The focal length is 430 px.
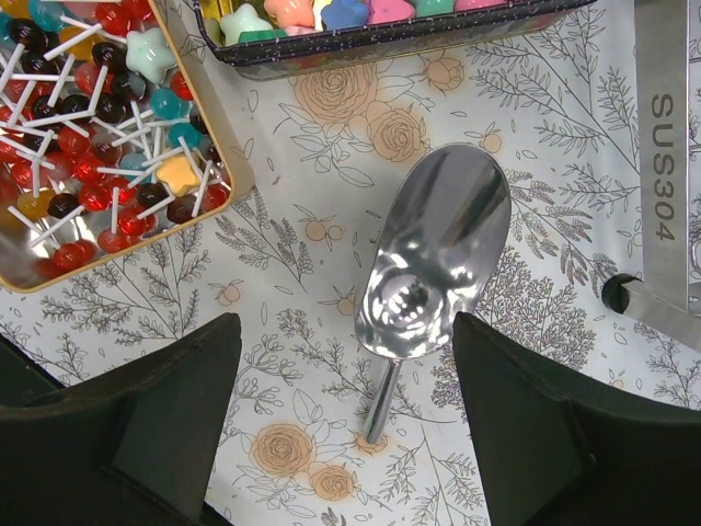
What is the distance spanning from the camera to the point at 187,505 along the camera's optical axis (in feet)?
0.331

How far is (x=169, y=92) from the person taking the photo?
0.674ft

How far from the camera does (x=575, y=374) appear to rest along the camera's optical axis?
0.092 m

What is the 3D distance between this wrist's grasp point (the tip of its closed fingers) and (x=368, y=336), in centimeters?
7.2

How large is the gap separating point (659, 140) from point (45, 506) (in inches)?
9.28

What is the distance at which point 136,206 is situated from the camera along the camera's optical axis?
8.74 inches

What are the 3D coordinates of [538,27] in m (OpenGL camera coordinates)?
(0.093, 0.119, -0.211)

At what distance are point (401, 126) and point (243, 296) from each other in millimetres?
128

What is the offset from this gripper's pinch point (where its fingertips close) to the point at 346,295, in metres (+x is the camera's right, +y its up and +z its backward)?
(-0.001, 0.003, -0.100)

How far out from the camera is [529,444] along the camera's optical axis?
0.282 feet

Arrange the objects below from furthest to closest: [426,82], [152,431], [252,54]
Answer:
[426,82] → [252,54] → [152,431]

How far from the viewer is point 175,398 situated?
0.307ft

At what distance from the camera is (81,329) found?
246mm

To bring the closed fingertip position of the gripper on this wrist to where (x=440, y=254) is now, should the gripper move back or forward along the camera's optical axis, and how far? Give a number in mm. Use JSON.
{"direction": "forward", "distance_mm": 40}

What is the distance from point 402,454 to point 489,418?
18.5 cm

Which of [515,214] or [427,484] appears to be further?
[427,484]

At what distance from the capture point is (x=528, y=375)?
3.52 inches

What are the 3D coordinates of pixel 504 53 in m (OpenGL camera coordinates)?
(0.079, 0.111, -0.221)

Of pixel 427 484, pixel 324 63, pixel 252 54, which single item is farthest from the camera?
pixel 427 484

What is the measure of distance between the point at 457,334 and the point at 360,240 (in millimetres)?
106

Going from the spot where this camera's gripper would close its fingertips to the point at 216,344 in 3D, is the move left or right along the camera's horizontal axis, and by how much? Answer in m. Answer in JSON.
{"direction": "left", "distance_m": 0.036}

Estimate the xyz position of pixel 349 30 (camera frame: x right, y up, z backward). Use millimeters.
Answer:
(0, 92, -166)

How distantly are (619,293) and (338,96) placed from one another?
0.196 m

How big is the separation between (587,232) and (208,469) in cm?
23.1

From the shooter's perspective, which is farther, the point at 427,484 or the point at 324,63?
the point at 427,484

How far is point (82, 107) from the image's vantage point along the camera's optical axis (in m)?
0.203

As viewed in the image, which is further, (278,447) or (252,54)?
(278,447)
